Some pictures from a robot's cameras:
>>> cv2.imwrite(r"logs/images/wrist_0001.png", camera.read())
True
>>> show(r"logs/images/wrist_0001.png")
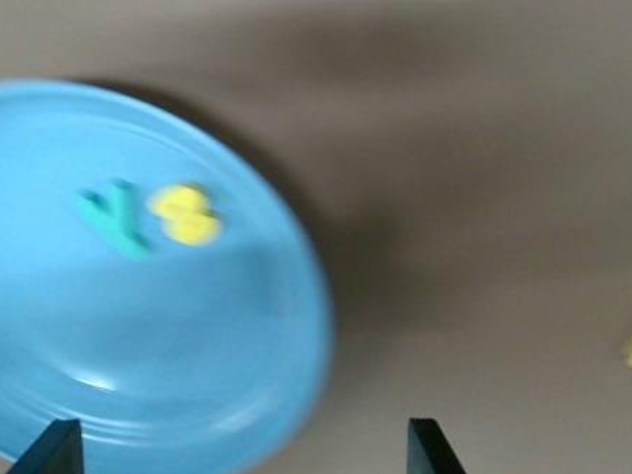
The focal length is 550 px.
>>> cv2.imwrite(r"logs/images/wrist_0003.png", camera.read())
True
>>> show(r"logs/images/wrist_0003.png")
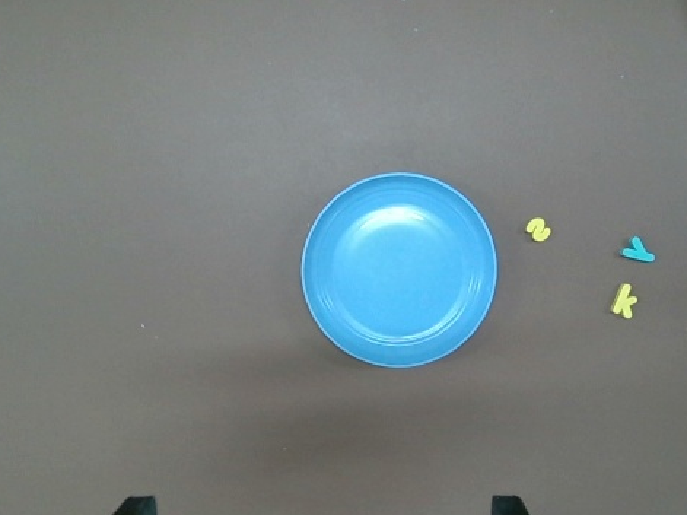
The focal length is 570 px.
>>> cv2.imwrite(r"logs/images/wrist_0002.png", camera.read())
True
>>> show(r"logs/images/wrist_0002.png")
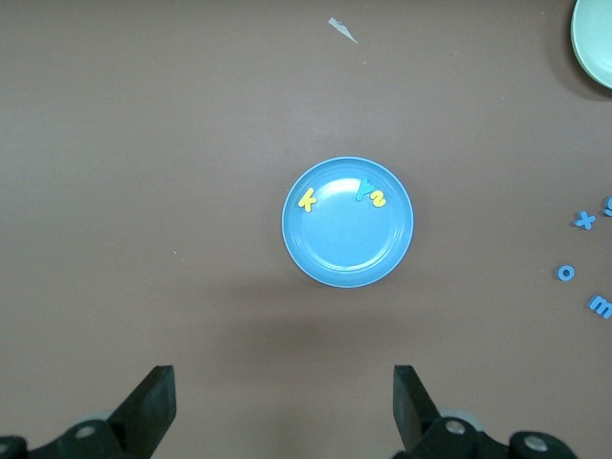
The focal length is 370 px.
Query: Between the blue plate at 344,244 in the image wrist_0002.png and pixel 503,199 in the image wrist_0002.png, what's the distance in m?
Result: 0.257 m.
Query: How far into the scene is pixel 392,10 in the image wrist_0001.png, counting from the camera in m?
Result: 0.191 m.
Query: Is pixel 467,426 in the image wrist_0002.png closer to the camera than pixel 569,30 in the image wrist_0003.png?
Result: Yes.
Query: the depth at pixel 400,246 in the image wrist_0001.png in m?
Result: 0.231 m.
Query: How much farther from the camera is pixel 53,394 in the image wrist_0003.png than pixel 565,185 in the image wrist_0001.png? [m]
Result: 0.388 m.
